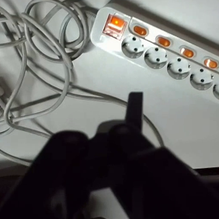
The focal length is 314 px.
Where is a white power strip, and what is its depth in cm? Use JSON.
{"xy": [190, 63], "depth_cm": 51.1}
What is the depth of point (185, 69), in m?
0.533
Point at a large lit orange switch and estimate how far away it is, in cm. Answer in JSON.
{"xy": [114, 26], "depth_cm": 50.9}
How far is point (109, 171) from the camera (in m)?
0.117
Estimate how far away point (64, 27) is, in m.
0.563
